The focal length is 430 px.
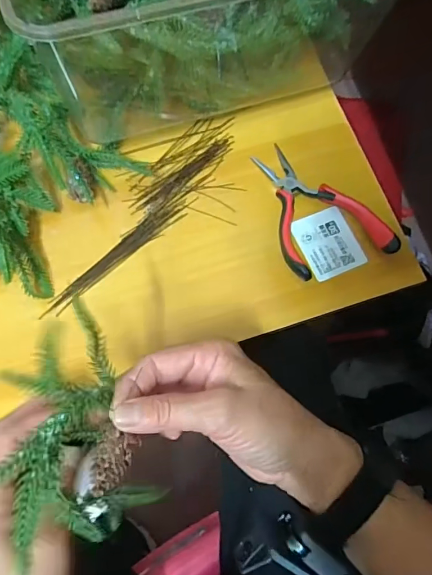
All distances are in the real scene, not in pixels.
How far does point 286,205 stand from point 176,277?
115 mm

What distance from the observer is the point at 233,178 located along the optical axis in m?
0.394

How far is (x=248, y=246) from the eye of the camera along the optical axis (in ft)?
1.232

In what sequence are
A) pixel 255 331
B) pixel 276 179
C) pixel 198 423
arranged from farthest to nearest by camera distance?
pixel 276 179, pixel 255 331, pixel 198 423

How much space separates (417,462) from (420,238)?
483 mm

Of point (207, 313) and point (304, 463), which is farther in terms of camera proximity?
point (207, 313)

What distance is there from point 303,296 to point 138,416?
0.587 feet

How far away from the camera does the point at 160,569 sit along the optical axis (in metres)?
0.482

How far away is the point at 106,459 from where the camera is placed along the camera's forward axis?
229 millimetres

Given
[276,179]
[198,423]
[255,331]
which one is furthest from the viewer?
[276,179]

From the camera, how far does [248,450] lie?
234 mm

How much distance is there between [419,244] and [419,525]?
2.629 feet

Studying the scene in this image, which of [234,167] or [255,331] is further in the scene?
[234,167]

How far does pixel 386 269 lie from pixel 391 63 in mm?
942

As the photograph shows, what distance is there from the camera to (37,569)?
0.236 metres

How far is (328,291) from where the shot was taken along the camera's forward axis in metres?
0.363

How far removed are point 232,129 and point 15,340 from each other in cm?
27.0

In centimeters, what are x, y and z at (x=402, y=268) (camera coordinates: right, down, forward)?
(16.0, -1.7, 37.0)

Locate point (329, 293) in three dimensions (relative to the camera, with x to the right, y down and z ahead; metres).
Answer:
(0.095, 0.005, 0.363)

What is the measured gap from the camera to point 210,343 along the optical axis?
0.267m

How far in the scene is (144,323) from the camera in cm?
35.3

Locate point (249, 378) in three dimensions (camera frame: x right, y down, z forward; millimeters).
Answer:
(19, 52, 248)

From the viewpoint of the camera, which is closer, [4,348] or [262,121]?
[4,348]
